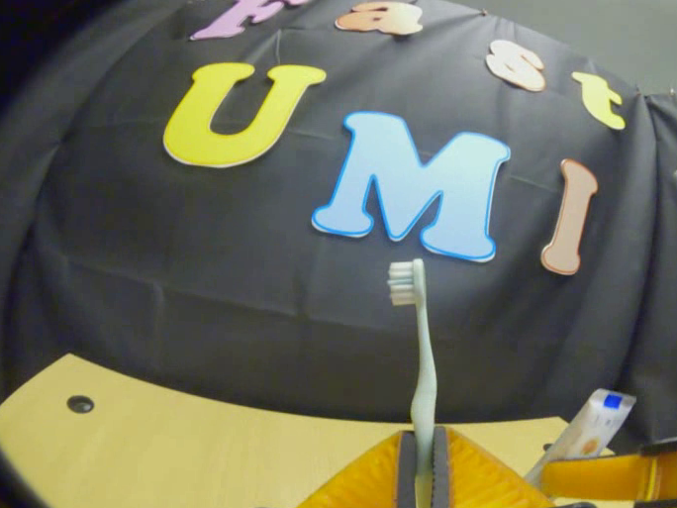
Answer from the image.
Give me the depth of the point at 466,224. [cm] Digits only.
72.4

What's the distance to the point at 234,348 from the camera position in cm? Digits only.
67.3

Please compute the straight-line distance between the point at 176,209 and the point at 640,325. [cm] Digits only.
142.3

